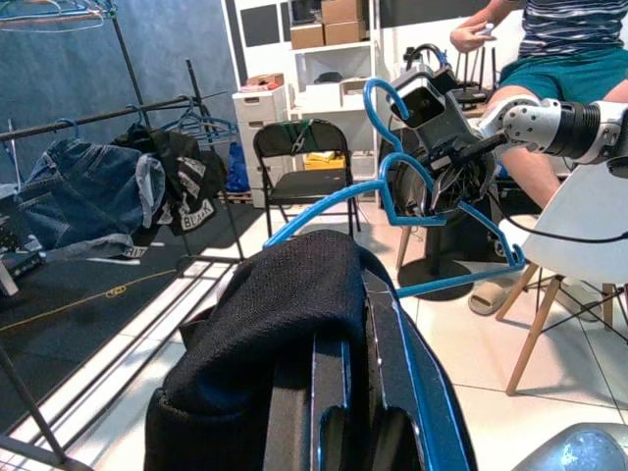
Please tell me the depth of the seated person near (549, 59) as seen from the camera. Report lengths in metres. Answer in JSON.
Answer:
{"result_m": 1.330}
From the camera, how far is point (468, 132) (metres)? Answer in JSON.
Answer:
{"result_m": 0.382}
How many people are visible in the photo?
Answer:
One person
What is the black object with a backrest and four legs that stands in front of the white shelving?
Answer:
It is a folding chair with a black seat.
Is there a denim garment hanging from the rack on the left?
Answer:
Yes, there is.
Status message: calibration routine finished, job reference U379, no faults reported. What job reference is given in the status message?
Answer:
U379
